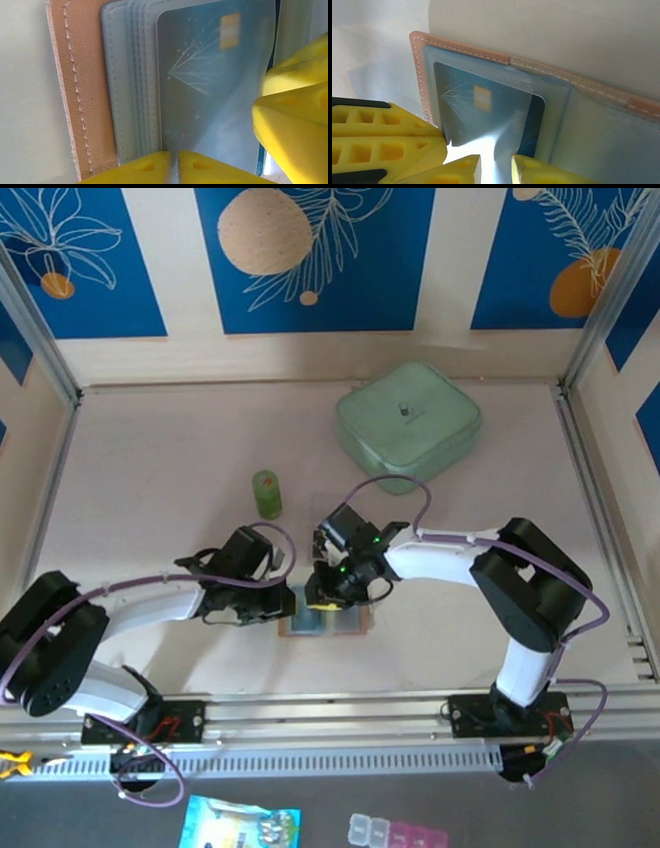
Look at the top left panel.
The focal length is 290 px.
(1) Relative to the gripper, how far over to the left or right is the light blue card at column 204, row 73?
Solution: 0.4 in right
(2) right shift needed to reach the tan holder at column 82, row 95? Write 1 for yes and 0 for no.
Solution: 0
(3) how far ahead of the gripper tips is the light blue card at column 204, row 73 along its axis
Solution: 0.4 in
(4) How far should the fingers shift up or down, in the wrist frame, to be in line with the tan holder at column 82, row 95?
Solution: 1.1 in up
